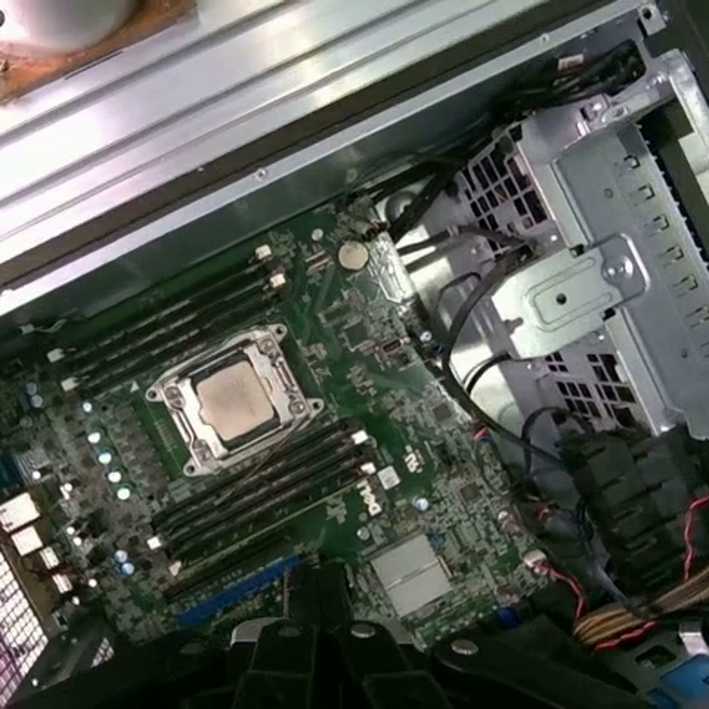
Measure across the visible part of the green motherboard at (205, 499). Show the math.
True size ≈ 28.1 cm
Edges: (57, 567), (444, 392)
Apparent size = √((444 - 57)² + (567 - 392)²) = 425 px
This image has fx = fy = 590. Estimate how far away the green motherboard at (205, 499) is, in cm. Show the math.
Distance = focal length × true size / apparent size = 590 × 28.1 / 425 = 39.0 cm
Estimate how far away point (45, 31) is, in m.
0.376
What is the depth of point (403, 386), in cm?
40.3
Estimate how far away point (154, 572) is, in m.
0.391
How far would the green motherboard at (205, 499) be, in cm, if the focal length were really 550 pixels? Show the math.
Distance = focal length × true size / apparent size = 550 × 28.1 / 425 = 36.4 cm
